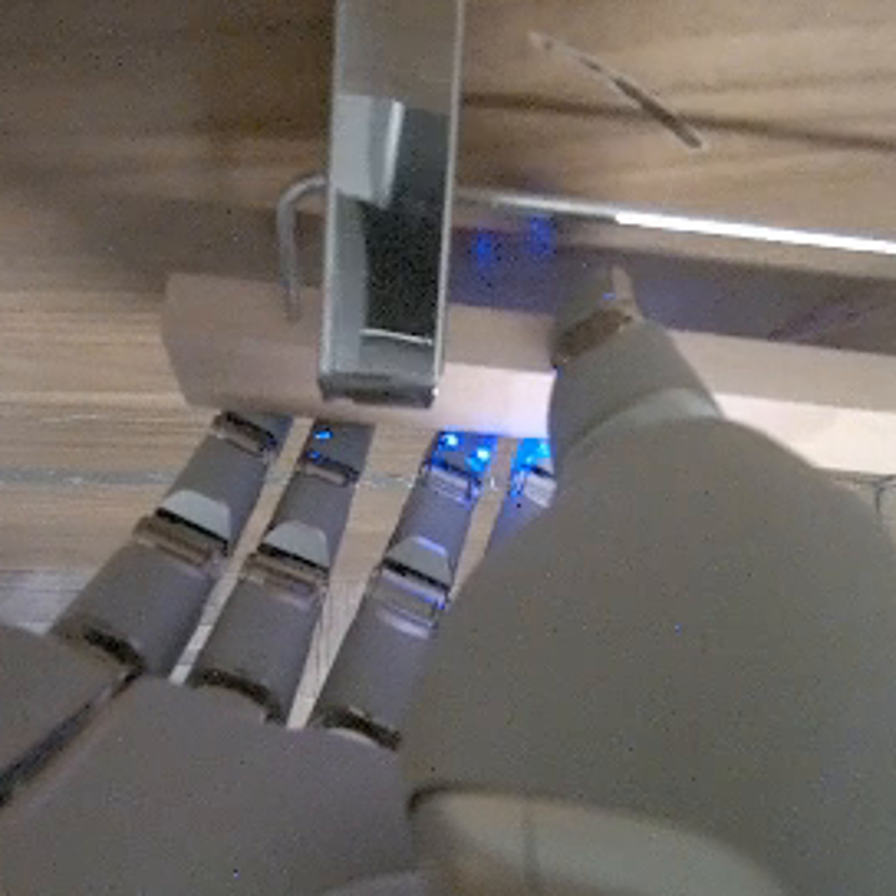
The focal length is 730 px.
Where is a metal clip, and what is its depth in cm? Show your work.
Position in the image: (396, 179)
Opposite edges: (323, 184), (451, 193)
Size in the image = sqrt((451 - 323)^2 + (193 - 184)^2) = 128 px
True size ≈ 1.7 cm
Distance = focal length * true size / size in the image = 730 * 1.7 / 128 = 9.7 cm
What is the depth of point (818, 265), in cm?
15.0
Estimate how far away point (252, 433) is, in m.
0.135
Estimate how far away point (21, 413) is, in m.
0.261
